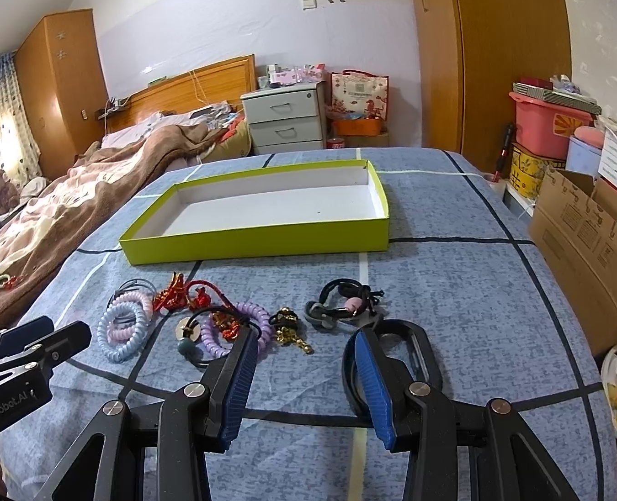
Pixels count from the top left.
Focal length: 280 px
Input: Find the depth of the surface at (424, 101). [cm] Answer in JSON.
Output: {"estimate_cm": 142}
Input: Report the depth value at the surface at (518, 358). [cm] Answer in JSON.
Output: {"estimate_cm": 13}
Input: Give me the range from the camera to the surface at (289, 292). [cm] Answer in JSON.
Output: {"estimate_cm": 21}
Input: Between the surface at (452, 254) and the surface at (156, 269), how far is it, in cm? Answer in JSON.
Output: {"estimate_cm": 29}
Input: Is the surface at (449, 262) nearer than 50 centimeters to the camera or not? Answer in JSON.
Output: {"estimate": true}
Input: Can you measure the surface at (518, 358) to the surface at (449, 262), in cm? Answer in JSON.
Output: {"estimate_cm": 10}
